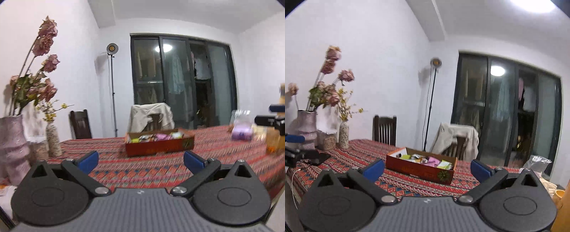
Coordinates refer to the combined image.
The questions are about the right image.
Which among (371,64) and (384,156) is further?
(371,64)

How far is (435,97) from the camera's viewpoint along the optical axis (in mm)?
2258

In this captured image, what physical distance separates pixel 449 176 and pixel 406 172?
0.650 ft

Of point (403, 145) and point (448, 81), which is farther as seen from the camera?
point (448, 81)

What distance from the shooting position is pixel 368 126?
1159 millimetres

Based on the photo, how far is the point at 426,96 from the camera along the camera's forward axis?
2.29m

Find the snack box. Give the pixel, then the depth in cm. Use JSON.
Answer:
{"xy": [420, 167], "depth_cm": 56.3}

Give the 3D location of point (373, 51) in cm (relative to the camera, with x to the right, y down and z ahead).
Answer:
(-50.4, -71.0, 100.1)

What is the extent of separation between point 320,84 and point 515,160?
3.65 meters

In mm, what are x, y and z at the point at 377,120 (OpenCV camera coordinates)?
(-483, -84, 1211)

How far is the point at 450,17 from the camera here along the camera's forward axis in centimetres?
167.4

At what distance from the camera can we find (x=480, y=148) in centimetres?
228.0

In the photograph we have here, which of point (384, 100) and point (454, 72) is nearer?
point (384, 100)

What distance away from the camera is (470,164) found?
84.0cm

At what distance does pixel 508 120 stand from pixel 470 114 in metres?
0.89

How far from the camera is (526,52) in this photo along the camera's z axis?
1.71 m

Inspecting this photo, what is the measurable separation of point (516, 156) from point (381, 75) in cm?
326.0

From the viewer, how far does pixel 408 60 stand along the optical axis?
5.460 feet
